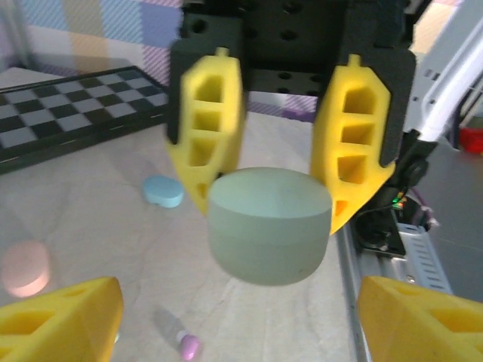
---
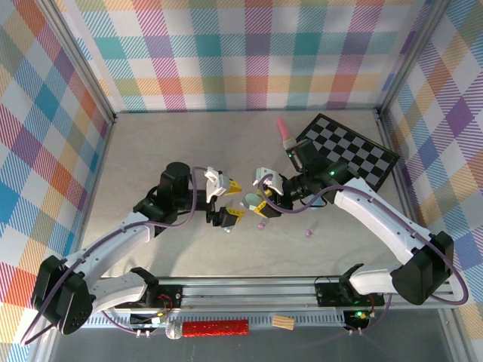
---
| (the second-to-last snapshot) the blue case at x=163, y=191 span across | 4 cm. |
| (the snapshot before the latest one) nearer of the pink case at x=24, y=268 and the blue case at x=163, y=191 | The pink case. |
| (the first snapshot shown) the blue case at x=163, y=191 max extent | 6 cm. |
